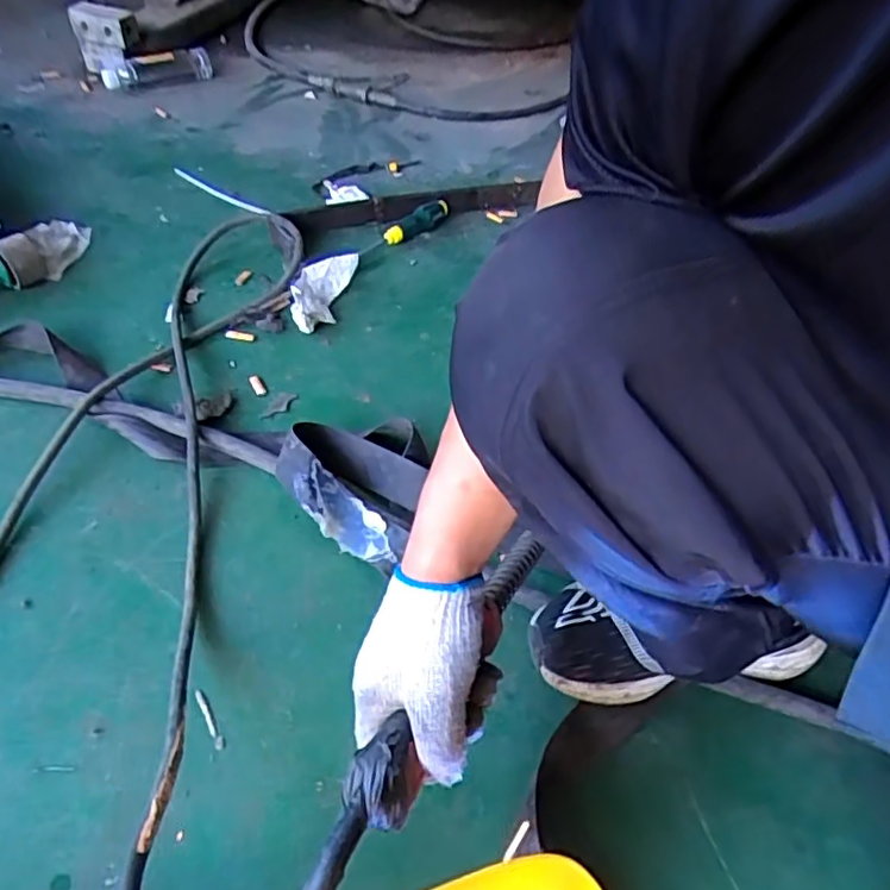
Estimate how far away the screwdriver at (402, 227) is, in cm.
105.1
